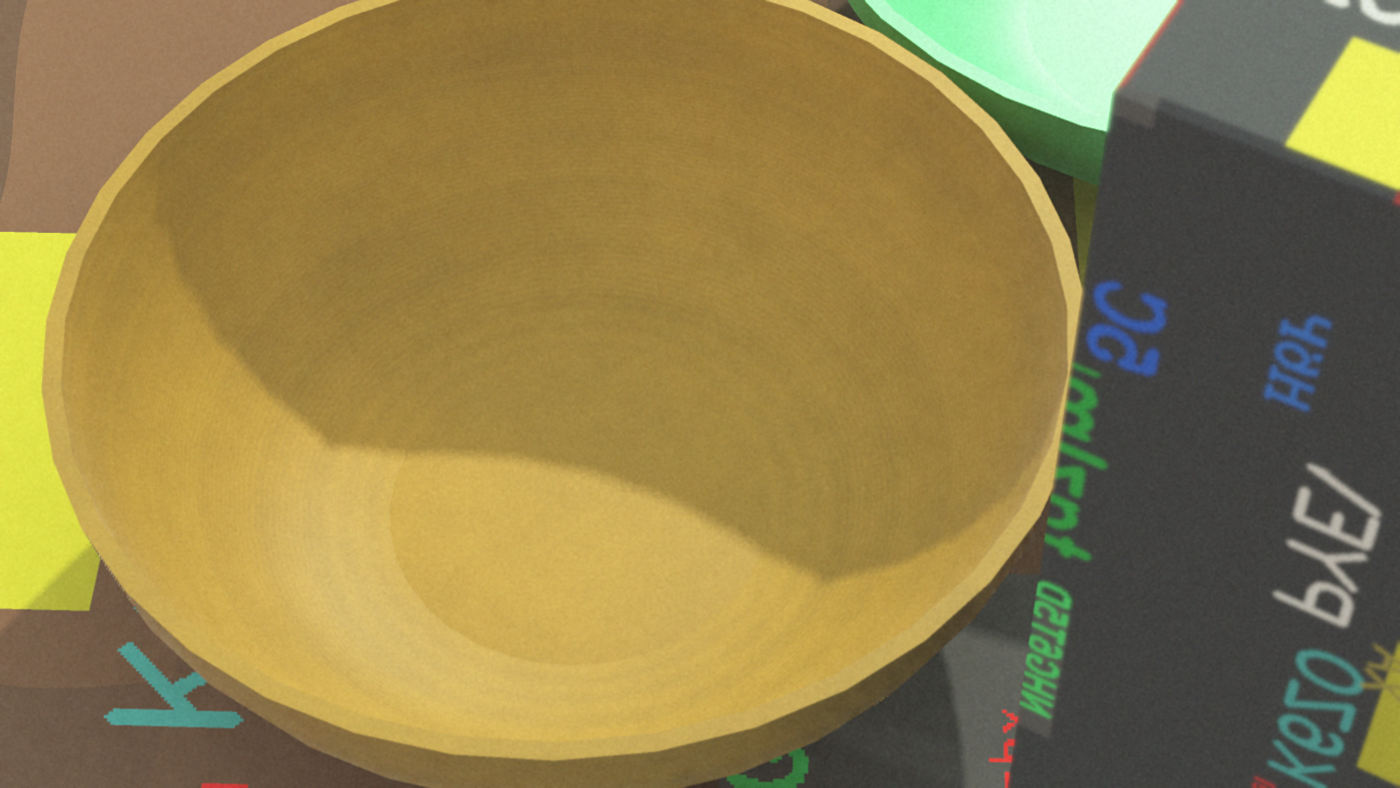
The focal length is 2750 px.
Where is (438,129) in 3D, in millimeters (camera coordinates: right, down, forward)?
(-47, -48, 494)

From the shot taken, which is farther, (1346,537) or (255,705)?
(255,705)

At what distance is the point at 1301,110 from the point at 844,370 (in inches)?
9.93

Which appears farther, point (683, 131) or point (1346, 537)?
point (683, 131)

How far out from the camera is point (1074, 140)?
18.53 inches

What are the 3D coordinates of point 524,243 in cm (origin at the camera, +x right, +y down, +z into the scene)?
(-3.2, -2.7, 50.0)

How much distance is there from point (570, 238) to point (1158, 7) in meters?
0.135

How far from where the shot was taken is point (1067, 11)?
0.549m

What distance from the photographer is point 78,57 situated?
1.801 feet

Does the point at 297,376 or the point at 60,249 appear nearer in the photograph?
the point at 297,376

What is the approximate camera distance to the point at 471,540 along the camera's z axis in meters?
0.468

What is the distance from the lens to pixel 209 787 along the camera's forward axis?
17.41 inches

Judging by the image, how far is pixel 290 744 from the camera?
0.447 m

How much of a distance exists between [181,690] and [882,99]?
0.156m

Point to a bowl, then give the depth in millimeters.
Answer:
(564,381), 490 millimeters

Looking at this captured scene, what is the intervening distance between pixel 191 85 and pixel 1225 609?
1.045ft

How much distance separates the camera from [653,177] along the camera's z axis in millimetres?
499

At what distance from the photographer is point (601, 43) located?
49.1 cm
